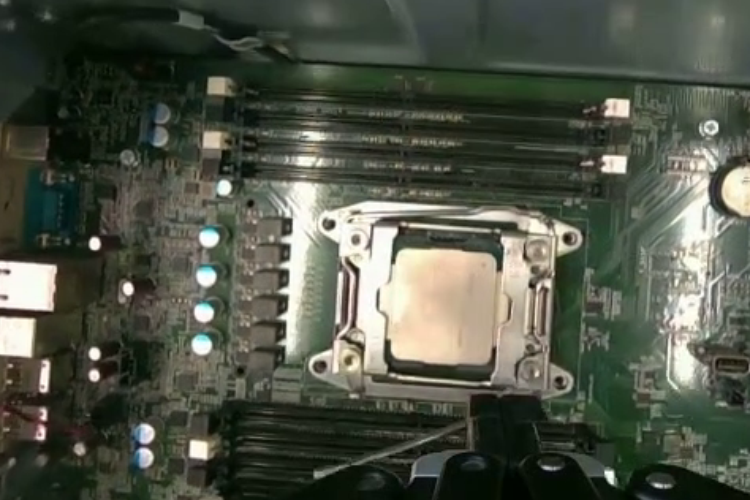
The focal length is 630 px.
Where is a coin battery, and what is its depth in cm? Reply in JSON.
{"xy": [741, 187], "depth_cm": 24.1}
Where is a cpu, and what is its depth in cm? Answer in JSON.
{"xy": [442, 307], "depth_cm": 24.0}
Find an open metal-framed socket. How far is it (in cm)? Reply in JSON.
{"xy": [352, 317], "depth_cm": 24.3}
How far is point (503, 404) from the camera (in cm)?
15.2
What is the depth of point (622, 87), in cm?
24.8
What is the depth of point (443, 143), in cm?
24.8
